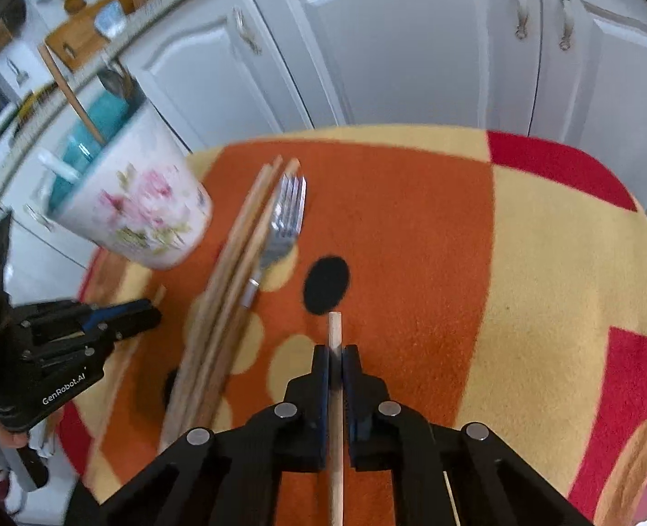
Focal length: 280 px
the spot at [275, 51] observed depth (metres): 0.414
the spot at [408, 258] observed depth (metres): 0.154
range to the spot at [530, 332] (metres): 0.112
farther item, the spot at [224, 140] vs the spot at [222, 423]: spot at [224, 140]
